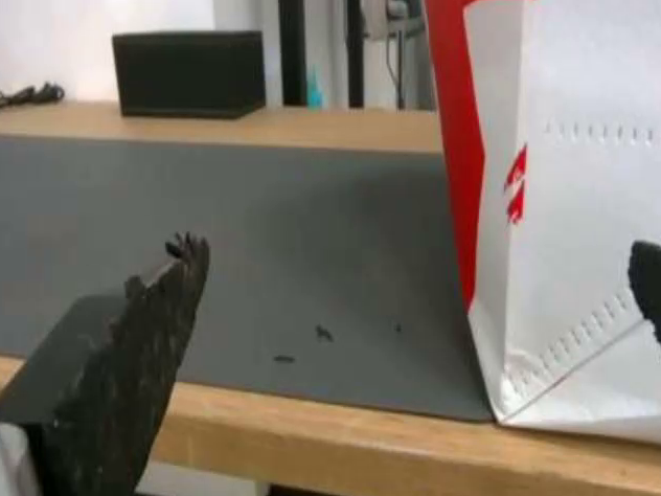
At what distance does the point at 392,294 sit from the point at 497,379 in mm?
112

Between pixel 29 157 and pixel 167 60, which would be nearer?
pixel 29 157

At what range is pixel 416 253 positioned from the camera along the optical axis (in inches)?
15.11

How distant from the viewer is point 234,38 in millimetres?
794

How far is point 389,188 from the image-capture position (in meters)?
0.514

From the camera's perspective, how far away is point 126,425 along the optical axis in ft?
0.307

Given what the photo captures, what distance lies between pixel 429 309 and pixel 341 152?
0.345 m

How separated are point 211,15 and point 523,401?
32.77 inches

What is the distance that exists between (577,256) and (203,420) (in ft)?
0.612

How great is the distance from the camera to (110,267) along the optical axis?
39.7 cm

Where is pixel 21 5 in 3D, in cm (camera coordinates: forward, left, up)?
(101.2, 57.3, 33.9)

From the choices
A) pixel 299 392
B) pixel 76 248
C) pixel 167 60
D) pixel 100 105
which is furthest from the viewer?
pixel 100 105

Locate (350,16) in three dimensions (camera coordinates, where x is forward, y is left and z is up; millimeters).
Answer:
(1491, -64, 506)

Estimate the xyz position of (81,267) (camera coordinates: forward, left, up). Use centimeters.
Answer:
(40.0, 18.5, -1.1)

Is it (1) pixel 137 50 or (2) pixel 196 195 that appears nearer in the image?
(2) pixel 196 195

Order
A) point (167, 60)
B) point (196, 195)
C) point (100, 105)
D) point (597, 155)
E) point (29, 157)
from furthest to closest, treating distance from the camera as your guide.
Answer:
point (100, 105), point (167, 60), point (29, 157), point (196, 195), point (597, 155)

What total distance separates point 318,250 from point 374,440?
0.179 m

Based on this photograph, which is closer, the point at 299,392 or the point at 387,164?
the point at 299,392

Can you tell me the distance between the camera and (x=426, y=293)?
33.4 centimetres

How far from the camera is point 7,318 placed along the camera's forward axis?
1.136 feet

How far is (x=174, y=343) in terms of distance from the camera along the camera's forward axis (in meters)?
0.112

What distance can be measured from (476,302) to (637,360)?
0.243 feet

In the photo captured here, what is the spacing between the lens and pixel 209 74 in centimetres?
80.3
